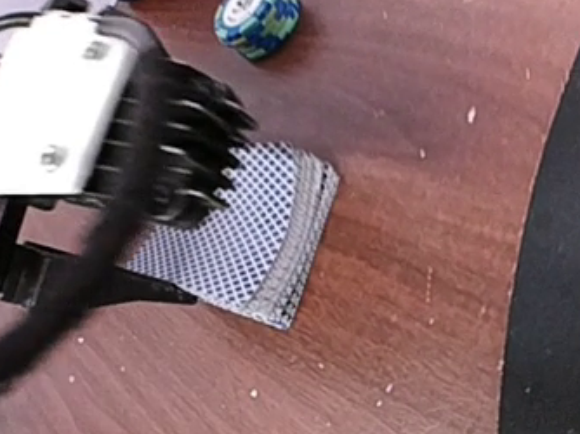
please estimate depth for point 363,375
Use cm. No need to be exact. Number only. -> 18
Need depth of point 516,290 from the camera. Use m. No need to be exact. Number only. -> 0.16
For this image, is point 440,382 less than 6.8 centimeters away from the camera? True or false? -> False
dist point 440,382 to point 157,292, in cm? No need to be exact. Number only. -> 11
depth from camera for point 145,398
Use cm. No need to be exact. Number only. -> 25
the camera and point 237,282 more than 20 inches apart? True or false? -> False
